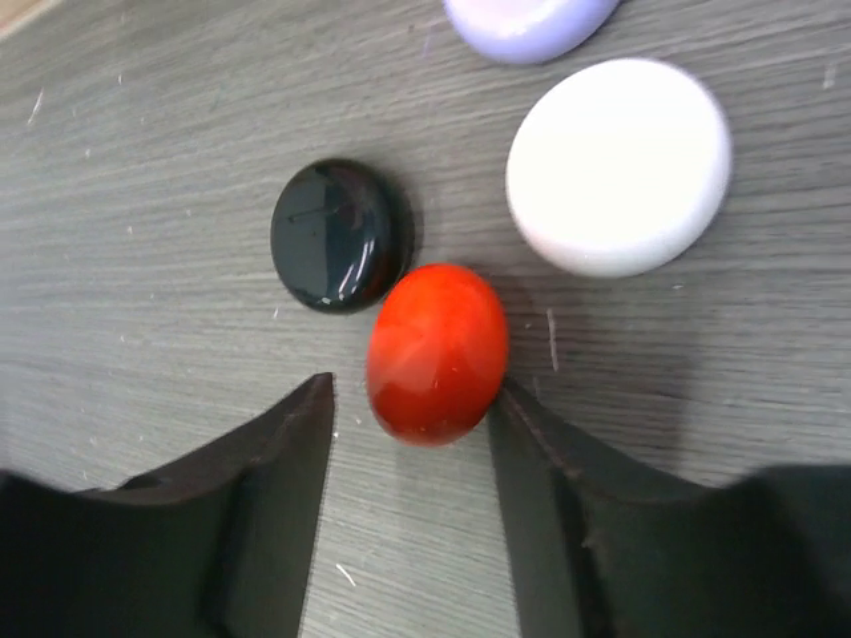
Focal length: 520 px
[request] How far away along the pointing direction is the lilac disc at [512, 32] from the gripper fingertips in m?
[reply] Approx. 0.055m
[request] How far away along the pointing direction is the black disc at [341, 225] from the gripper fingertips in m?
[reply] Approx. 0.039m
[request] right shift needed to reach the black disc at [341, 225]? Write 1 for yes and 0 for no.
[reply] 0
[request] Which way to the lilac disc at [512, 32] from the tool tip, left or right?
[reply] Right
